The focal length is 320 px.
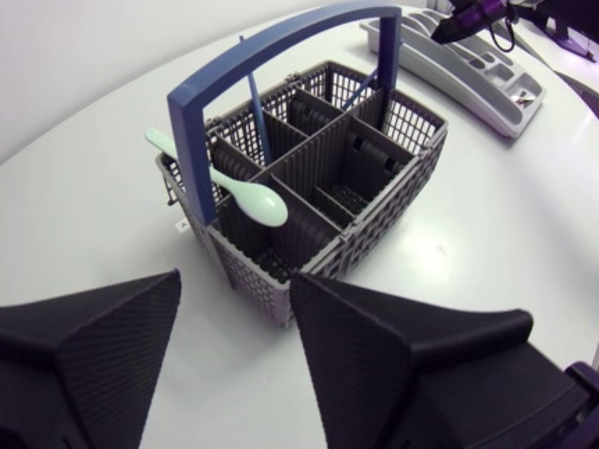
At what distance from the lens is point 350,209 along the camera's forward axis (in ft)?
1.03

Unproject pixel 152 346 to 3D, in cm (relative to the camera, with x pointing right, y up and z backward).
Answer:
(-4.0, -3.6, -7.7)

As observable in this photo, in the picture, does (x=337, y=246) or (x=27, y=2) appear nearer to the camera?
(x=337, y=246)

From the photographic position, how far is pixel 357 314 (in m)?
0.06

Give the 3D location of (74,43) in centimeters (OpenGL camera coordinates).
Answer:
(-38.0, 31.8, -37.8)

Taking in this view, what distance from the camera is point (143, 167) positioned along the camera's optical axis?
1.244 ft

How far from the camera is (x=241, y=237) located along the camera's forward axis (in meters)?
0.25

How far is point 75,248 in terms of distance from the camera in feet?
1.01

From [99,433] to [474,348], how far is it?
0.241ft

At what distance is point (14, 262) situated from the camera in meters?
0.29

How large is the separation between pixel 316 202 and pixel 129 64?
0.49 meters

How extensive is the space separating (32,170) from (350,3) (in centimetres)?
52.2

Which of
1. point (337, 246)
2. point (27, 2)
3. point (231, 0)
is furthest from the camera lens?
point (231, 0)

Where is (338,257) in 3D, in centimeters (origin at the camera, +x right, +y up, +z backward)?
(2.6, -2.2, -20.4)

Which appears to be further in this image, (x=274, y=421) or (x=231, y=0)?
(x=231, y=0)

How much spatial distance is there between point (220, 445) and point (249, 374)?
0.07m

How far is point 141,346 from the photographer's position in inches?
2.74

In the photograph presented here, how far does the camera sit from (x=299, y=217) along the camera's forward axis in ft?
0.75

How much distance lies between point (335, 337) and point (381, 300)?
1.5 centimetres

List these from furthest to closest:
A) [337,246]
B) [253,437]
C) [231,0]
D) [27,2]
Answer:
[231,0], [27,2], [253,437], [337,246]

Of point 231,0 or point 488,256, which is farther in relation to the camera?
point 231,0

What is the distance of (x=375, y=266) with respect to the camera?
1.028 feet

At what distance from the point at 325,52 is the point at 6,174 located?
2.138ft
